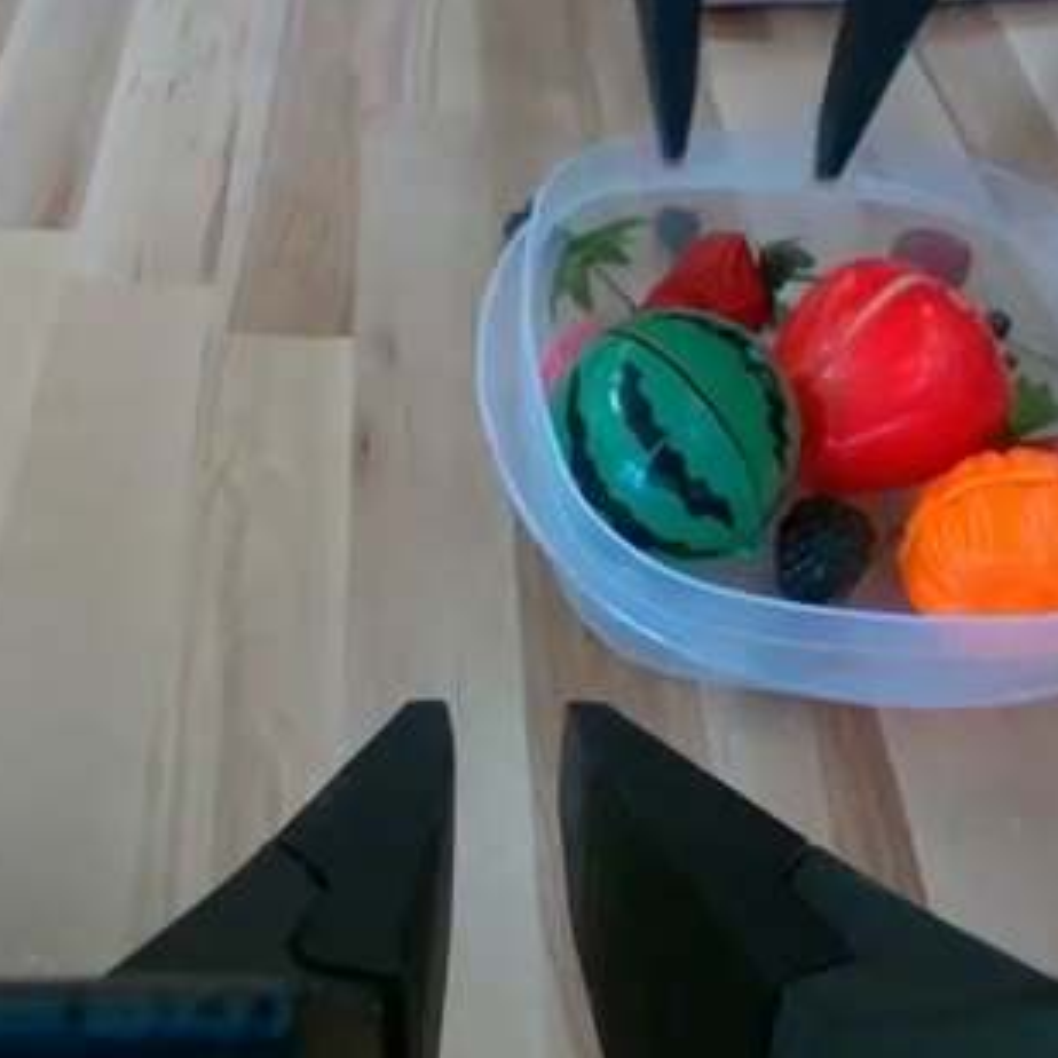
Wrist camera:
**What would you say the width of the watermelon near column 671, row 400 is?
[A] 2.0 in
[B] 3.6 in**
A

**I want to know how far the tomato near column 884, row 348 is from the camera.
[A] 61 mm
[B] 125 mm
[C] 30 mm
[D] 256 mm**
D

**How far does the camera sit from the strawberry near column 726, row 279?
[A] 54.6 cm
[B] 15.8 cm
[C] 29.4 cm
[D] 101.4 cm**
C

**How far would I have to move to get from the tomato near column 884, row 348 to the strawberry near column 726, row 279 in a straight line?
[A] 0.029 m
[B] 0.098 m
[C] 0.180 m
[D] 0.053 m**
D

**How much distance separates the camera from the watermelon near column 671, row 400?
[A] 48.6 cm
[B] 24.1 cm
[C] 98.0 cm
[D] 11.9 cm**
B

